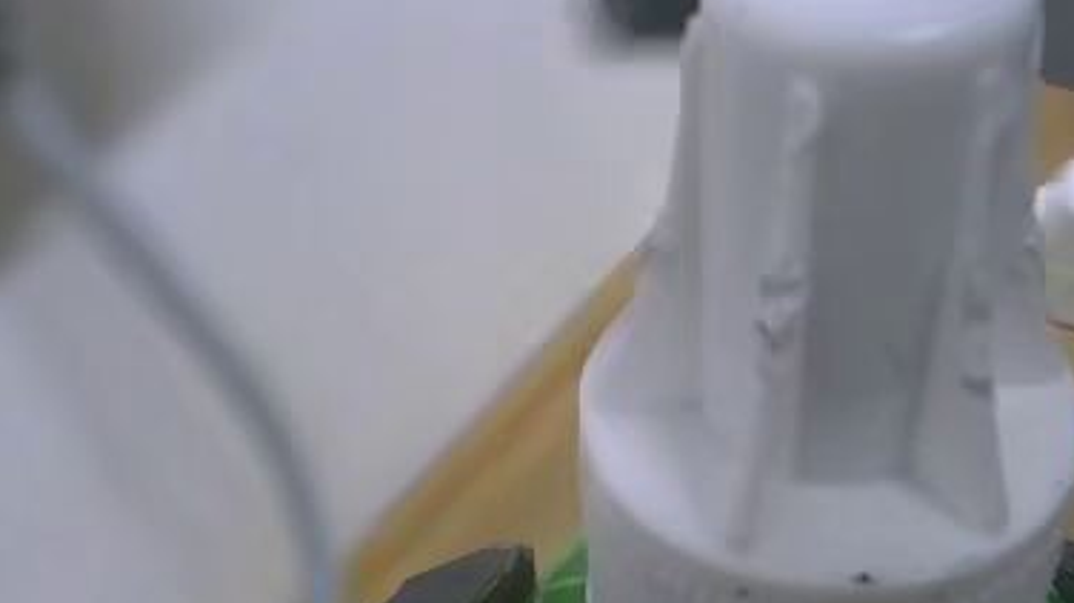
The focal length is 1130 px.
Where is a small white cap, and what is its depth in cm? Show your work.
Pixel: (835, 415)
Edges: (591, 360), (1048, 337)
Apparent size = sqrt((1048 - 591)^2 + (360 - 337)^2) = 458 px
True size ≈ 2.5 cm
Distance = focal length * true size / apparent size = 1130 * 2.5 / 458 = 6.2 cm
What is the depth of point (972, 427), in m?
0.057
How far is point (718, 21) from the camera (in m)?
0.056
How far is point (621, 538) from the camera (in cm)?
6.1
